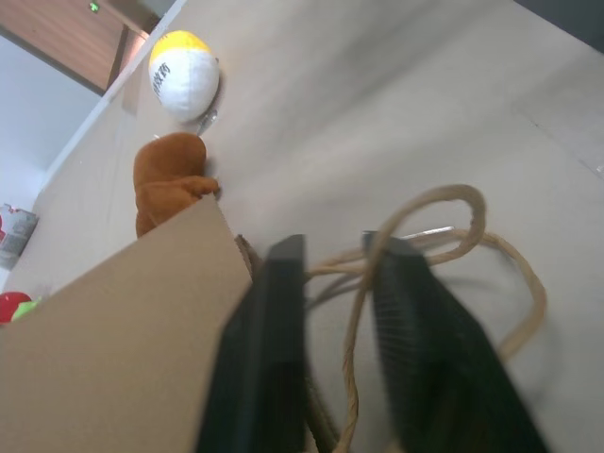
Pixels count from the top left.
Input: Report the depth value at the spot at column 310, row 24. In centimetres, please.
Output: 26.4 cm
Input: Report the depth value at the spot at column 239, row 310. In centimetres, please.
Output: 7.4 cm
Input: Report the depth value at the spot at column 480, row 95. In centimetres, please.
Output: 15.0 cm
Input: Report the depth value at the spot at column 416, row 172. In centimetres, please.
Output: 15.5 cm
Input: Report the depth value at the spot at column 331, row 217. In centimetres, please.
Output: 17.8 cm
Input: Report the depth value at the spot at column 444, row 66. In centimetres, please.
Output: 16.8 cm
